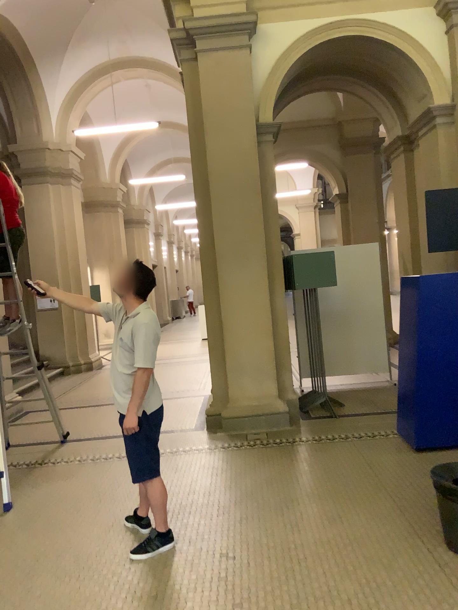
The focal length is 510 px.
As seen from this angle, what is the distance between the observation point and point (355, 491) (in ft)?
11.7

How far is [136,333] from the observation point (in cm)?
282

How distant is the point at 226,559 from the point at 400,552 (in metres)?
0.94

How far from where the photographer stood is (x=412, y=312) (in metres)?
4.27

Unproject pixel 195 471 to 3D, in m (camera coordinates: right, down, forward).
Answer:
(-0.28, 1.39, 4.17)

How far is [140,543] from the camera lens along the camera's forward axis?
296cm

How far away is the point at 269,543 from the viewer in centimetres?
294

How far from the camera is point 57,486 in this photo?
162 inches

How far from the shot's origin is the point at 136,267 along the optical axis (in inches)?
117

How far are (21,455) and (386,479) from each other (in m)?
3.25

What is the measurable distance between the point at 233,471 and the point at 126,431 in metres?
1.57

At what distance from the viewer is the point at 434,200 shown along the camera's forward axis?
14.2 feet

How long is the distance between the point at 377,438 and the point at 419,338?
41.1 inches

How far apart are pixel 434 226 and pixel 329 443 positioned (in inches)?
83.0

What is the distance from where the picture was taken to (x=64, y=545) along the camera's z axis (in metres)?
3.15

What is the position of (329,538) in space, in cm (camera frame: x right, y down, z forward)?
(57, 136, 294)

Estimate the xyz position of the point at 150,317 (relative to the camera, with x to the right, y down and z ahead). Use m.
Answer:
(-0.45, 0.08, 2.89)
